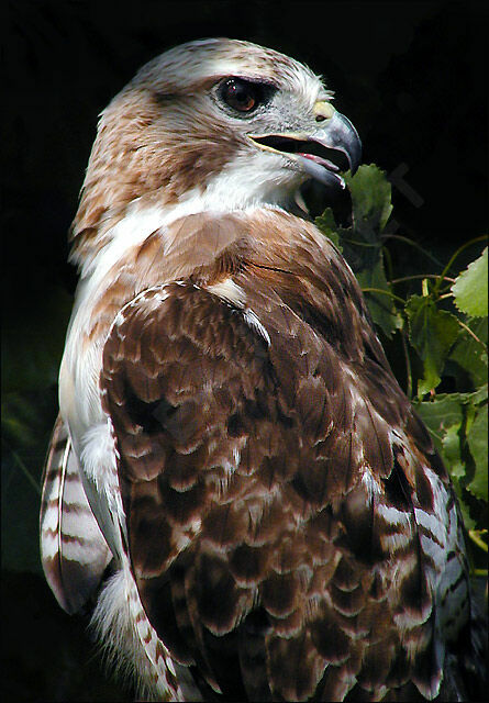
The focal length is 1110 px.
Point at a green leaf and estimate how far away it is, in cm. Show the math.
Location: (430, 337)
Edge pixels: (426, 296), (434, 387)
Span in pixels = √((434 − 426)² + (387 − 296)²) = 91 px
Real span ≈ 4.3 cm
Depth = focal length × real span / span in pixels = 1110 × 4.3 / 91 = 52.5 cm
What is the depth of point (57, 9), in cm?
54.5
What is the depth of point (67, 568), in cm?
55.9
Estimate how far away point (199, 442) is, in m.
0.465
